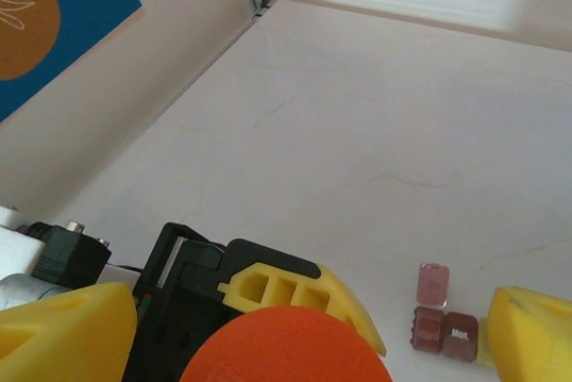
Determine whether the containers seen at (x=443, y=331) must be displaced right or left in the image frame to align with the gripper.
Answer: left
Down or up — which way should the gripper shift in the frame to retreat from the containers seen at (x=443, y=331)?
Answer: up
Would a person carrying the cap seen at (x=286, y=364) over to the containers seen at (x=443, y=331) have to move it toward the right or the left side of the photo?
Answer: right
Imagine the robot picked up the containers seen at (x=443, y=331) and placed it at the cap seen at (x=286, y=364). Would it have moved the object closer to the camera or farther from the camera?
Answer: closer
